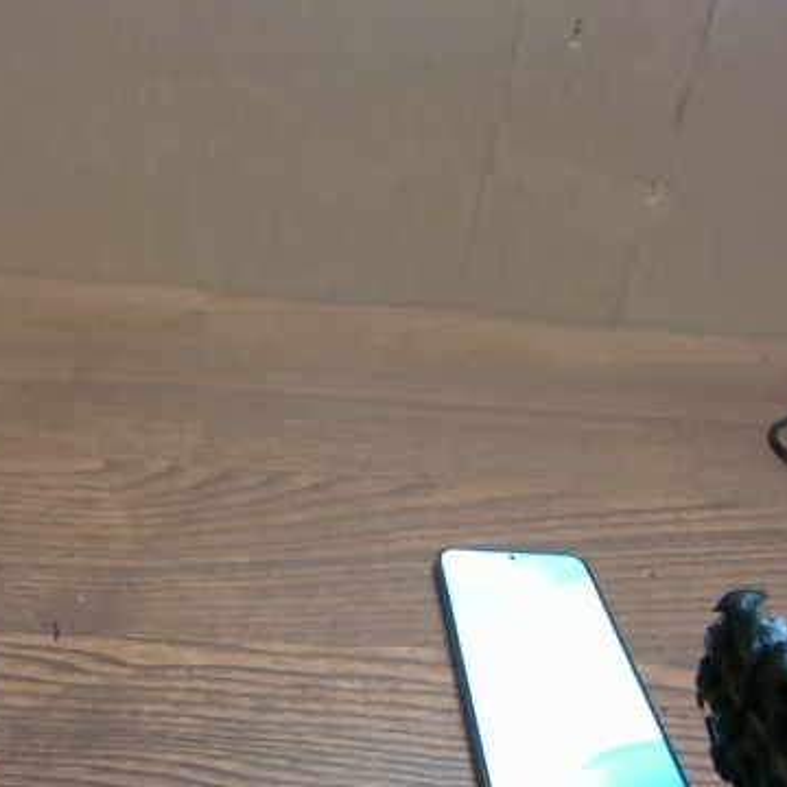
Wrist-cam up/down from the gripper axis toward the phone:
Down.
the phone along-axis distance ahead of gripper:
0.126 meters.
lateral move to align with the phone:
0.095 meters right.
